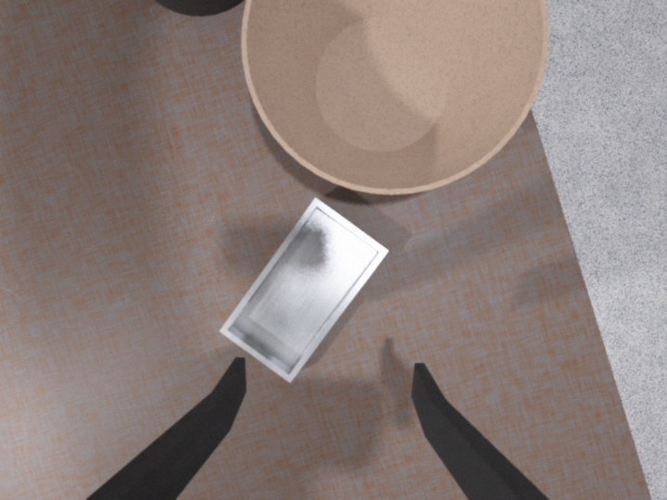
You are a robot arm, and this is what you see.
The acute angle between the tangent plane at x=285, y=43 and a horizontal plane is 54 deg.
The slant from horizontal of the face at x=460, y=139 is 54 deg.
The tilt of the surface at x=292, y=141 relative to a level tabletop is 58 deg.
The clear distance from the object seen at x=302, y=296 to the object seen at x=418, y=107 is 24 mm.
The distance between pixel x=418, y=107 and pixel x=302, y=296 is 133 mm.
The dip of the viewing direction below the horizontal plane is 87 deg.
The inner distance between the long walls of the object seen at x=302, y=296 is 45 mm.
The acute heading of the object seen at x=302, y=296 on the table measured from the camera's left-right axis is 54 deg.
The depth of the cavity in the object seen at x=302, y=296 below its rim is 8 mm.
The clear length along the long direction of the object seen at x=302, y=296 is 91 mm.
